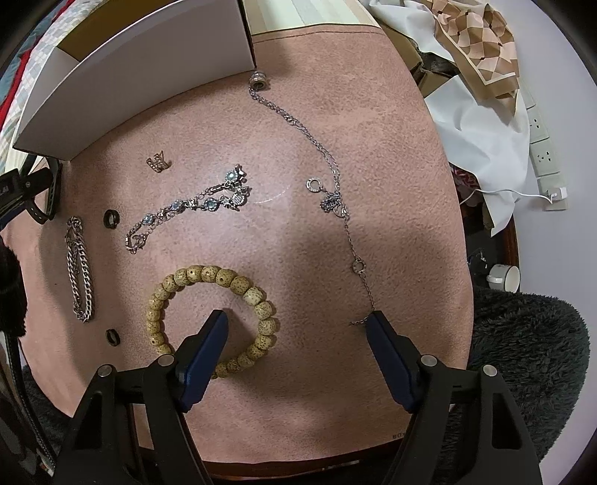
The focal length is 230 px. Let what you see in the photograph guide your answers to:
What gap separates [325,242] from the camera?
11.9 centimetres

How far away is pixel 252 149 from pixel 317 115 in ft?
0.14

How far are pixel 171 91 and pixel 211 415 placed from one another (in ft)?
0.74

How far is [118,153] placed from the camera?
11.5cm

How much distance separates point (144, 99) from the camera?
102 mm

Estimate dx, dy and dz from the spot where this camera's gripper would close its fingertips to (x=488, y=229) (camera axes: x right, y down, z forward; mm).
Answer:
(517, -102, 331)

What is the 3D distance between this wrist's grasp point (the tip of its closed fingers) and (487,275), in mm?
711

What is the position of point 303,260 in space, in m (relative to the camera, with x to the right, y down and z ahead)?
(0.003, 0.003, 0.120)

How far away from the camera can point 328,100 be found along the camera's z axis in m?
0.11

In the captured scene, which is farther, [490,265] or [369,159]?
[490,265]

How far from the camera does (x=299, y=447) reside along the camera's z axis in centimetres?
12.8

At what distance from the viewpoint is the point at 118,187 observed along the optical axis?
117 millimetres

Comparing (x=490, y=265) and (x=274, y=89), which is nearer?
(x=274, y=89)

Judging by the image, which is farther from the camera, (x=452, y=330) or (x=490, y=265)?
(x=490, y=265)

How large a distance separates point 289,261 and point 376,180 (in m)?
0.07

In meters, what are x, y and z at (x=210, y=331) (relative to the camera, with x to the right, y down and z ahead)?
(-0.038, 0.034, 0.092)

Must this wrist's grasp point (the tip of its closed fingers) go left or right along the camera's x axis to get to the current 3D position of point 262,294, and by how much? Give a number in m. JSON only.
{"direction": "left", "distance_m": 0.019}

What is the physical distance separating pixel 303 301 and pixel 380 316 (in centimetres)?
4.1

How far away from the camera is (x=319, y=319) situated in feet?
0.40

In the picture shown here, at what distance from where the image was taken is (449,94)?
36.2cm

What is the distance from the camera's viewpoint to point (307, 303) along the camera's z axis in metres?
0.12

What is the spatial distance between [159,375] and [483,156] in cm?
60.5

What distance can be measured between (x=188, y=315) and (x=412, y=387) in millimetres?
120

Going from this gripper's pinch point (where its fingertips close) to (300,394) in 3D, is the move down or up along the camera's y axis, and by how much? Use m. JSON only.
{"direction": "down", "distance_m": 0.052}

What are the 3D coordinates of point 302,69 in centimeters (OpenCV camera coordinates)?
(0.4, -11.7, 11.1)
